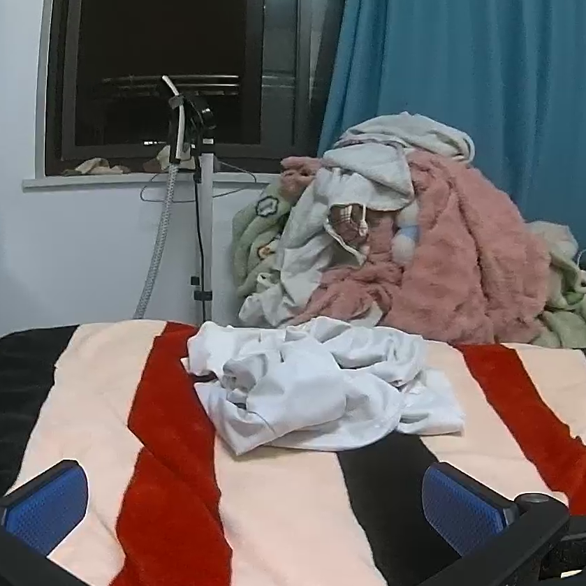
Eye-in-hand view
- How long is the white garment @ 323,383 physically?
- 280mm
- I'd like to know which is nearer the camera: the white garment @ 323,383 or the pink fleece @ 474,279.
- the white garment
